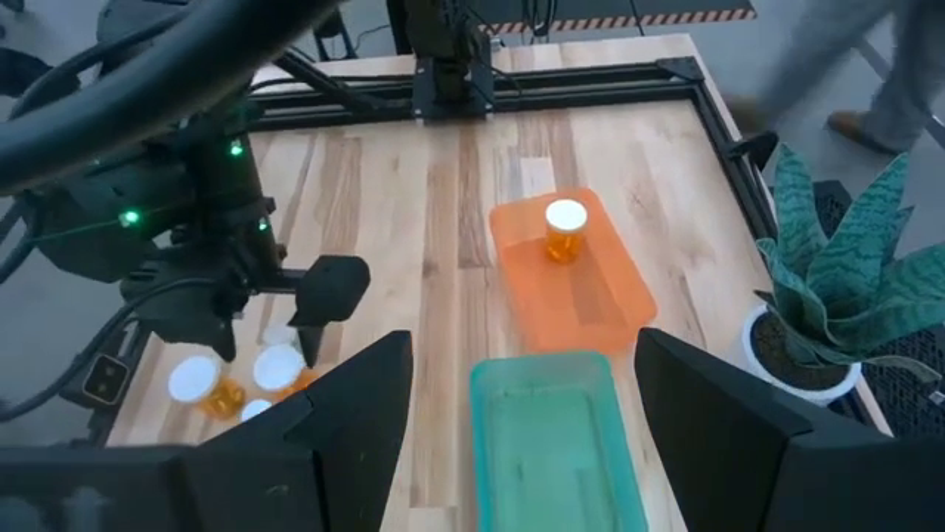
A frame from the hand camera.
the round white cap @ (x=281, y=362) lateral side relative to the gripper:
Left.
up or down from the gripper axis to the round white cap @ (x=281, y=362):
Down.
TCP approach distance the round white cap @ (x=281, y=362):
29.3 centimetres.
